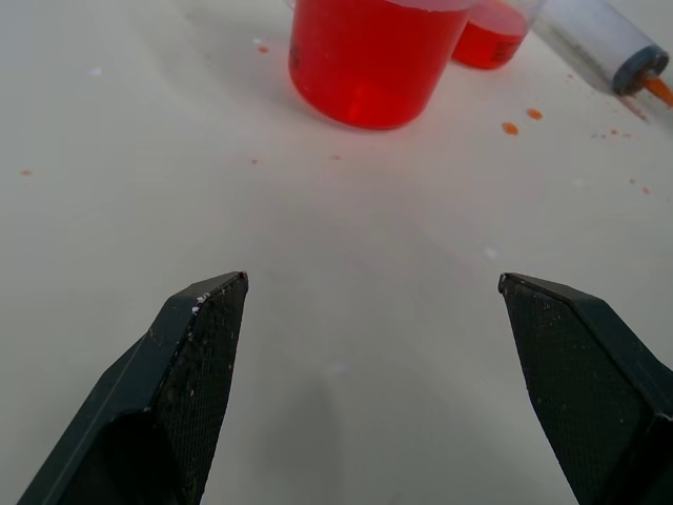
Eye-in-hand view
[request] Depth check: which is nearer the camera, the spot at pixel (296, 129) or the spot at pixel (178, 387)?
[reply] The spot at pixel (178, 387)
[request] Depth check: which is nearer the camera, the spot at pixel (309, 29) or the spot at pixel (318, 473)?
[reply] The spot at pixel (318, 473)
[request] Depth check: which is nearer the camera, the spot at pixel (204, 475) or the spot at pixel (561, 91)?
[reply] The spot at pixel (204, 475)
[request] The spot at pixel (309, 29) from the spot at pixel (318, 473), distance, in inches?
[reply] Roughly 7.5 inches
